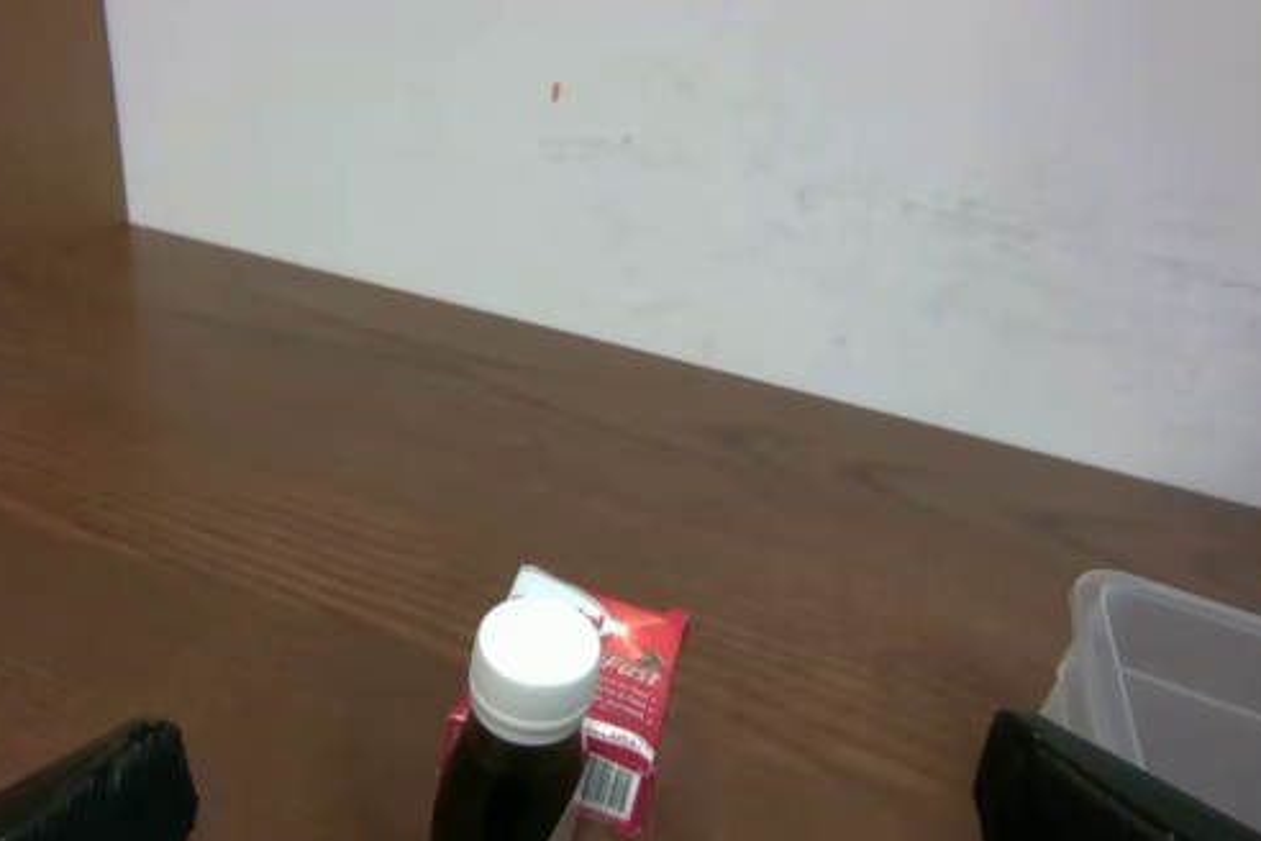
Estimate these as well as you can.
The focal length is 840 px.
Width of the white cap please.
1.1 inches.
